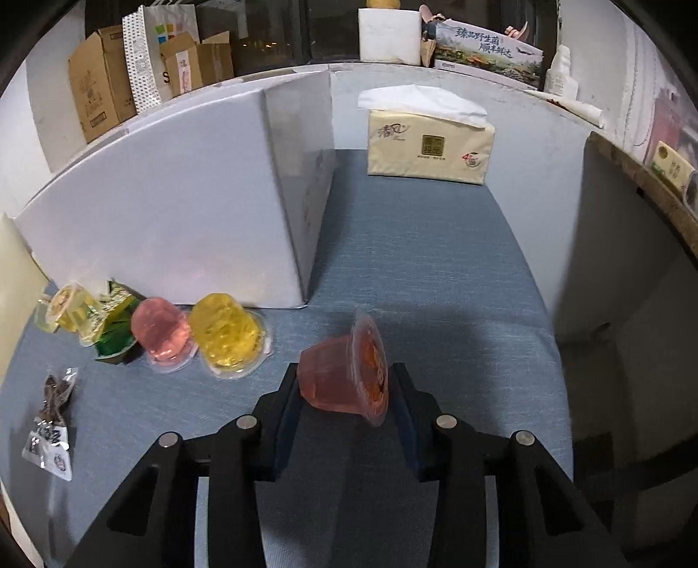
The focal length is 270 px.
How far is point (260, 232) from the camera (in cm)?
11.4
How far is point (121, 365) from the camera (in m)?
0.134
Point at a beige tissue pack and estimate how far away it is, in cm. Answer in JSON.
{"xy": [432, 133], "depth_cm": 21.9}
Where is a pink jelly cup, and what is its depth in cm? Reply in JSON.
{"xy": [343, 373], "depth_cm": 9.8}
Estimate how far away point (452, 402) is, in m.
0.120
